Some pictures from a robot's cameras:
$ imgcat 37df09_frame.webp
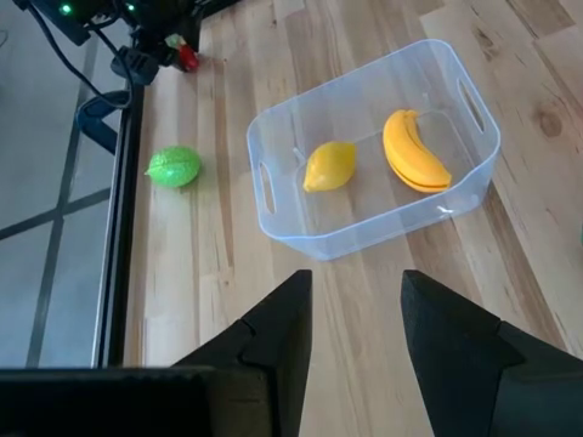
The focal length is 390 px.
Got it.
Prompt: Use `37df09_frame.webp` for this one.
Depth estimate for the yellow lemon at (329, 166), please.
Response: 37.6 centimetres

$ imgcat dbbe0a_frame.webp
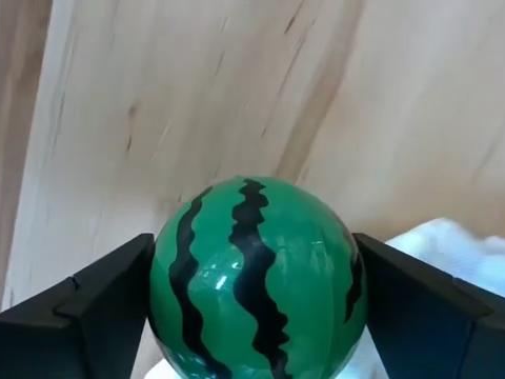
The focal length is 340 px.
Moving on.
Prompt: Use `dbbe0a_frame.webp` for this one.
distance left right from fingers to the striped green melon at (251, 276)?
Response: 0.5 centimetres left

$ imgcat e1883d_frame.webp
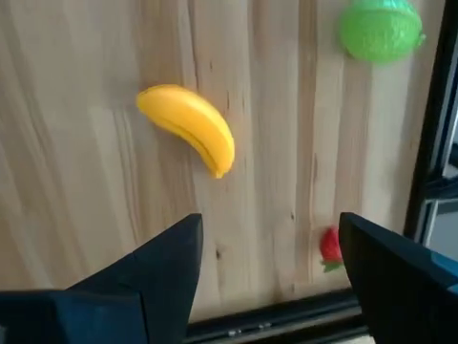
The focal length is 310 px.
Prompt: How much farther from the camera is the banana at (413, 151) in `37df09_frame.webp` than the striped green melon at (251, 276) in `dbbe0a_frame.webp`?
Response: 26.9 centimetres

